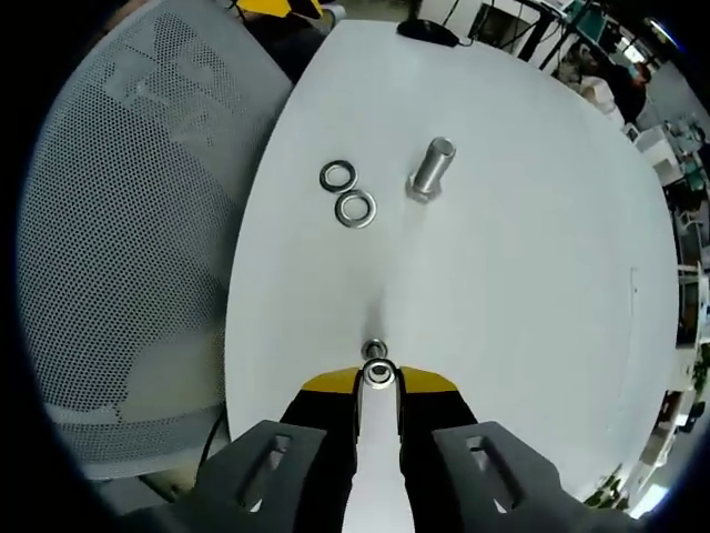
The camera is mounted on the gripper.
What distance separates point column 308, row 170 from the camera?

~21.0 centimeters.

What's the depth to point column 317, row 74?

~23.6 centimeters.

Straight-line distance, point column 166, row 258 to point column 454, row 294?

~25.2 centimeters.

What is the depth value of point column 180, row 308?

~15.8 centimeters.

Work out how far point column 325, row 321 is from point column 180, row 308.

~13.7 centimeters.

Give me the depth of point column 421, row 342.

~18.8 centimeters.

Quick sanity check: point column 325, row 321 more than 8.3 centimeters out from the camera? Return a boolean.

True

